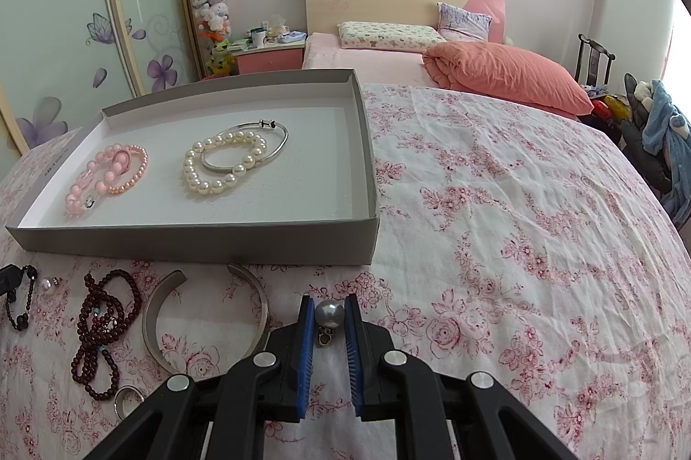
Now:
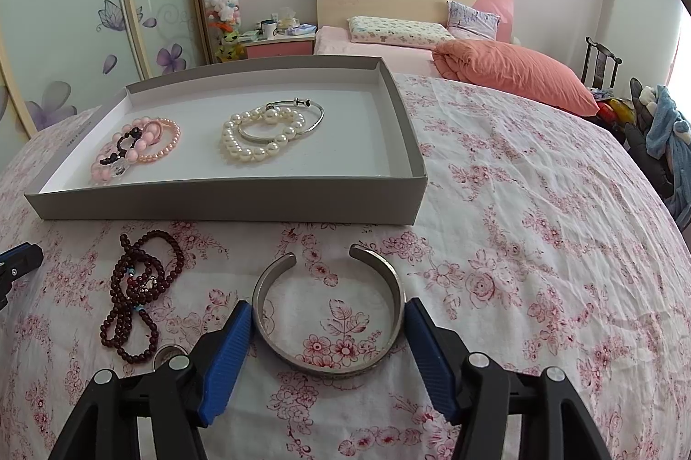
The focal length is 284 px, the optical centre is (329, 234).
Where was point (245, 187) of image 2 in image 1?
[187, 233]
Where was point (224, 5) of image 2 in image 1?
[214, 14]
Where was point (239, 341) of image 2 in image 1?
hidden
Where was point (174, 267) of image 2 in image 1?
[132, 308]
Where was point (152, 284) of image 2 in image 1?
[113, 325]
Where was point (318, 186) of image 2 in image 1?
[258, 232]
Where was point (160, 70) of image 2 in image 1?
[150, 82]
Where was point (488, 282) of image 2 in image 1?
[453, 328]
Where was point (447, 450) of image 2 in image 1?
out of view
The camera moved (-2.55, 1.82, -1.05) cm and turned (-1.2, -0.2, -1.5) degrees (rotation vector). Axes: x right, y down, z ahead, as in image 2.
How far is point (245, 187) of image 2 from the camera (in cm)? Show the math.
Match in image 1: (187, 233)
Lens distortion: too large to triangulate
Estimated depth: about 13.2 cm
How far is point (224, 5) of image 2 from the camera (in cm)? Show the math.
Match in image 1: (214, 14)
Lens distortion: too large to triangulate
Estimated depth: about 135.3 cm
